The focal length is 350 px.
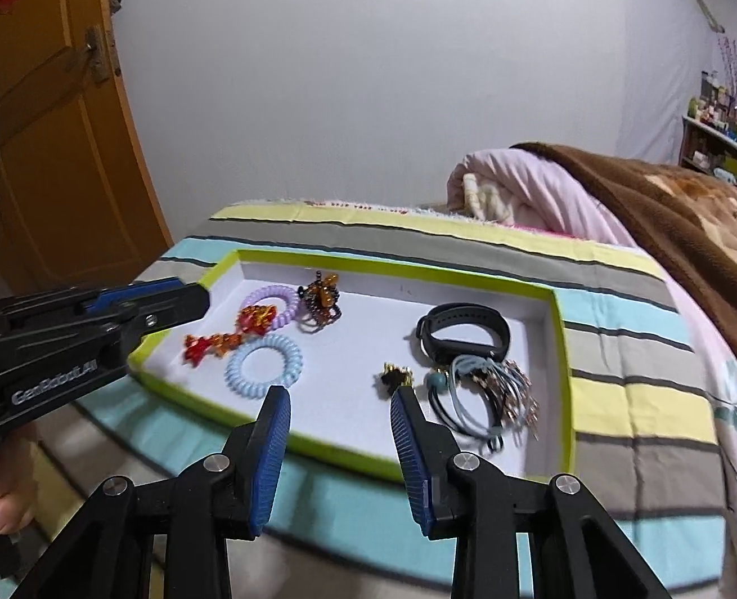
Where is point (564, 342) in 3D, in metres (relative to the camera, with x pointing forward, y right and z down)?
(0.196, 0.126, 0.026)

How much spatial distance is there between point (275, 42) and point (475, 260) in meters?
1.09

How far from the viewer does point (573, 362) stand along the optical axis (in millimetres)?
223

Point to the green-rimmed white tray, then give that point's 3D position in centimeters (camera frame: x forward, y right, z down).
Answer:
(556, 338), at (21.0, 12.9, 2.5)

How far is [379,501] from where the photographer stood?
16.1 centimetres

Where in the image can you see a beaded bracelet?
(320,298)

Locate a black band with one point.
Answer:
[463,335]

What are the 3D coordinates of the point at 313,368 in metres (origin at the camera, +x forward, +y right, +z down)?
(0.233, -0.038, 0.047)

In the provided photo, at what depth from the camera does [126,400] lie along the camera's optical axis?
8.29 inches

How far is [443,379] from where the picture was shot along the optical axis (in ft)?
0.67

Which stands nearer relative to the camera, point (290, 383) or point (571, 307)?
point (290, 383)

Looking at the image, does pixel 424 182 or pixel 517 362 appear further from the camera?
pixel 424 182

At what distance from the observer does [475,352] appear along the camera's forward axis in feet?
0.70

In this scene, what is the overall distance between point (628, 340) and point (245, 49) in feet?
4.19

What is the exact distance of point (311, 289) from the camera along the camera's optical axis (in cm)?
26.3

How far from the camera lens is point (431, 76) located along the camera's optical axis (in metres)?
1.06

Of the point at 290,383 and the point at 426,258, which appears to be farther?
the point at 426,258

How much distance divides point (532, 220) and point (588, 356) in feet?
1.23

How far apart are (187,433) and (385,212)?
1.057ft

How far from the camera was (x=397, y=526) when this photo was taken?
150mm
